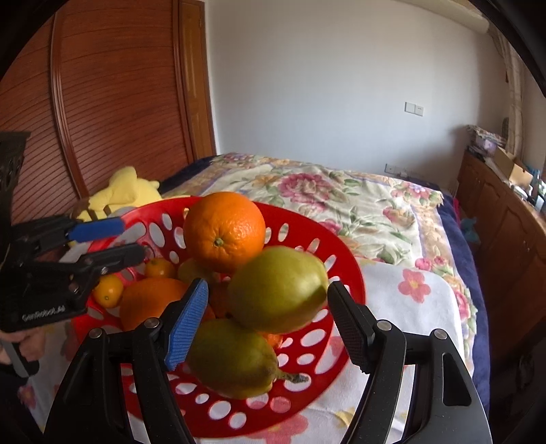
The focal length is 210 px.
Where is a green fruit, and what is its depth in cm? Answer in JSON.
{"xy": [230, 358], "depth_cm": 10.6}
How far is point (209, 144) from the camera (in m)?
2.074
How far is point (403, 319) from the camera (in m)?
0.191
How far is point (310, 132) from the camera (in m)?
1.757
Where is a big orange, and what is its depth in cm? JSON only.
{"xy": [224, 227], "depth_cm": 16.1}
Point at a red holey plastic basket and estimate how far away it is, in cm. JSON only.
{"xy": [313, 350], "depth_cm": 12.5}
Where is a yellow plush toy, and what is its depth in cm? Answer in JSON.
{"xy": [126, 190], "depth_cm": 56.7}
